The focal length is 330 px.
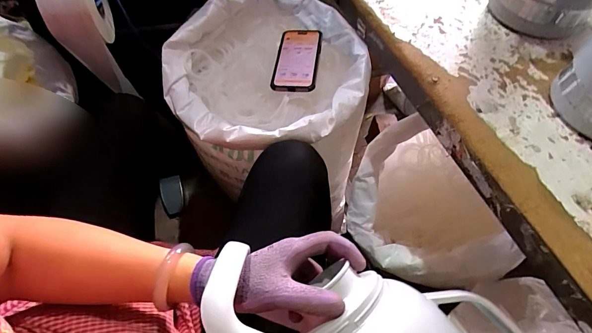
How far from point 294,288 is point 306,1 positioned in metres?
0.537

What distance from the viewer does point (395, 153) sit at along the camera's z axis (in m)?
0.793

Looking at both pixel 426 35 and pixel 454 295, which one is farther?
pixel 426 35

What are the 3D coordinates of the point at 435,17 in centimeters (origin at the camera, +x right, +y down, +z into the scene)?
(23.7, -25.3, 56.2)

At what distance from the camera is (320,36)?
650 millimetres

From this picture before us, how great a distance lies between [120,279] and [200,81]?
1.390ft

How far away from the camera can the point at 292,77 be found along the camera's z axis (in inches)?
23.95

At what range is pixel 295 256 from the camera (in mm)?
327

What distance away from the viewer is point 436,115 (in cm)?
47.3

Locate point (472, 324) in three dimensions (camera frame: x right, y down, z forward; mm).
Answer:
(298, 267, 561)

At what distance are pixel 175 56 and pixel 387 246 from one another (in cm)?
55.4

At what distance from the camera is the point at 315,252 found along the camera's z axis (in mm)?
334

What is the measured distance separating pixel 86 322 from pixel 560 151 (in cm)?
59.0

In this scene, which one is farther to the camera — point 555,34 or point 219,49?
point 219,49

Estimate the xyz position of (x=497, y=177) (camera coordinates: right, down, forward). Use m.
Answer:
(0.249, 0.013, 0.409)

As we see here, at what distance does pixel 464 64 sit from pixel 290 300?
43.5 centimetres

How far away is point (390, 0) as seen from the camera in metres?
0.590

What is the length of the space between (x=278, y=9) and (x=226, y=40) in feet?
0.402

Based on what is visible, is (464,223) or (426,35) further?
(464,223)

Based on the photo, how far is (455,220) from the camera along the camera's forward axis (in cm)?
72.8

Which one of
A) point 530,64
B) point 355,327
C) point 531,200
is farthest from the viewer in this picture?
point 530,64

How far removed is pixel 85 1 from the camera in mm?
550

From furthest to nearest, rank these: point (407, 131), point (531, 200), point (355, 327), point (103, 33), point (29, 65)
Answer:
1. point (29, 65)
2. point (407, 131)
3. point (103, 33)
4. point (531, 200)
5. point (355, 327)
